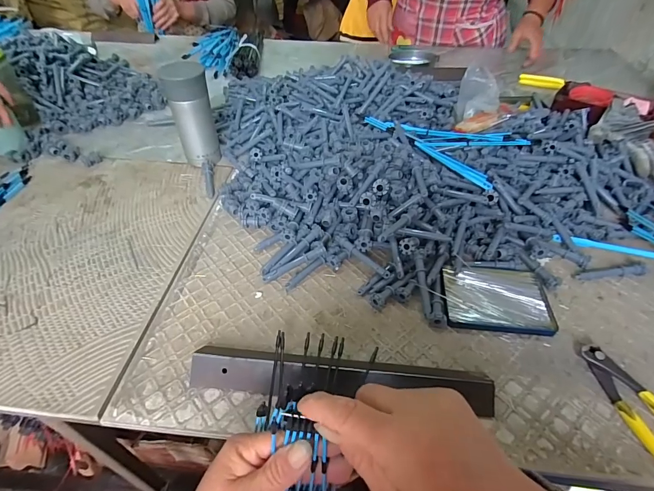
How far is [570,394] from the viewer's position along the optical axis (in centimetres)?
38.6

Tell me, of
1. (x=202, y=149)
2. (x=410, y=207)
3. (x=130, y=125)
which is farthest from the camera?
(x=130, y=125)

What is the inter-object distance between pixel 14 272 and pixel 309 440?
1.648 feet

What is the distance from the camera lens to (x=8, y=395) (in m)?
0.384

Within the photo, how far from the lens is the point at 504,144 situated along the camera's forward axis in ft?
1.987

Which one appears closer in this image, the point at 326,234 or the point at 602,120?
the point at 326,234

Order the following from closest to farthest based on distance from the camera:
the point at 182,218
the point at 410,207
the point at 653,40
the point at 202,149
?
the point at 410,207 → the point at 182,218 → the point at 202,149 → the point at 653,40

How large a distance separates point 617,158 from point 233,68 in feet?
2.842

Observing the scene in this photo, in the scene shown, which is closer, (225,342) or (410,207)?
(225,342)

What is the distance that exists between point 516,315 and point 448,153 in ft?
0.977

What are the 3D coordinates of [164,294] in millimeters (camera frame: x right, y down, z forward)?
(-215, 64, 485)

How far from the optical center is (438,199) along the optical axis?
0.561m

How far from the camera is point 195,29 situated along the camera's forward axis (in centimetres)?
138.3

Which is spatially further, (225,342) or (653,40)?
(653,40)

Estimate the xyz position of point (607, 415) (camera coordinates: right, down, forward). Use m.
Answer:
(0.282, 0.171, 0.369)

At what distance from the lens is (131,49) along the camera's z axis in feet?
3.890

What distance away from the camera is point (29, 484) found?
3.045 ft

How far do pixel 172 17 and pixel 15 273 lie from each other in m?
1.115

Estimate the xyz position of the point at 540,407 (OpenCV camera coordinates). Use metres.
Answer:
(0.220, 0.167, 0.378)

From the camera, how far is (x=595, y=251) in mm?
532

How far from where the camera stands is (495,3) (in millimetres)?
1101

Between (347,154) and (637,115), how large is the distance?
1.829 feet

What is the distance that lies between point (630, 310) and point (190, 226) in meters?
0.620
